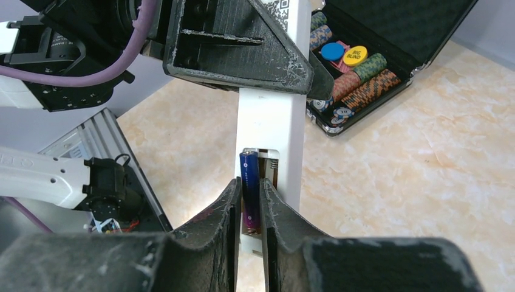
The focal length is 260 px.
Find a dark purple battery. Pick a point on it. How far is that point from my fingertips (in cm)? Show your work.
Where the fingertips would meet: at (250, 184), depth: about 14.9 cm
Dark purple battery: at (249, 158), depth: about 13.9 cm
Forward = object depth - fingertip depth = 13.9 - 14.9 = -1.0 cm
Right of the fingertips: about 0.0 cm
Down from the fingertips: about -1.5 cm
Distance = sqrt(forward^2 + right^2 + down^2) = sqrt((-1.0)^2 + 0.0^2 + (-1.5)^2) = 1.8 cm
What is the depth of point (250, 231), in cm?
14.8
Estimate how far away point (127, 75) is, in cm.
24.2
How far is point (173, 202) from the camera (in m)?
0.527
